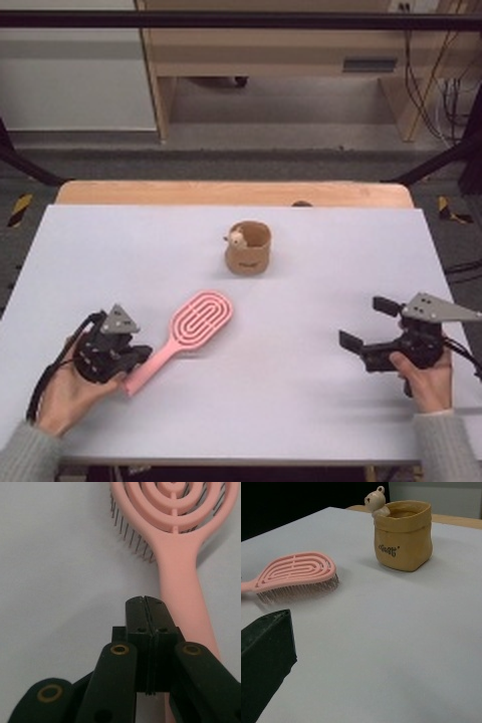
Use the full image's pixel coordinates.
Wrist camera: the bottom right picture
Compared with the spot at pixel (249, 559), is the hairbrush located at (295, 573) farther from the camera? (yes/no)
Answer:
no
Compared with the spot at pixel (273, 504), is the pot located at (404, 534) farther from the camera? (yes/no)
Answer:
no
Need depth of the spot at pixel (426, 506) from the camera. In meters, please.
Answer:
0.283
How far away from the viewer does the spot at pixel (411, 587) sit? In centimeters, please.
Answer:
27.3
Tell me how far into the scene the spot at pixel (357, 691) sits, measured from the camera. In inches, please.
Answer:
7.1
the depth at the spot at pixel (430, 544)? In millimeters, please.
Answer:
298
